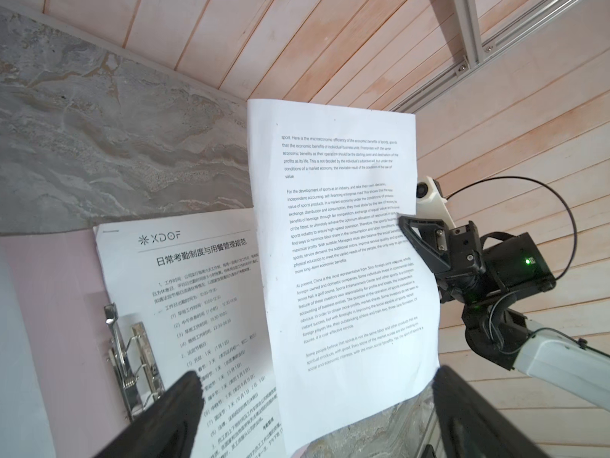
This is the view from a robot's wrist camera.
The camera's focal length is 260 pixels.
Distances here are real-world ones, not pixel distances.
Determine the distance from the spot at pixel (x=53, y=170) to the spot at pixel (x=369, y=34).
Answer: 21.1 inches
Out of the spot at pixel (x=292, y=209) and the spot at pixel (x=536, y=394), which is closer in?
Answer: the spot at pixel (x=292, y=209)
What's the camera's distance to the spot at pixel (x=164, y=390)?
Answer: 9.5 inches
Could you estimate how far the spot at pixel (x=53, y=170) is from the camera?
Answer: 10.0 inches
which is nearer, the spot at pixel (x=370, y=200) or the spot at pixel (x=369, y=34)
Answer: the spot at pixel (x=370, y=200)
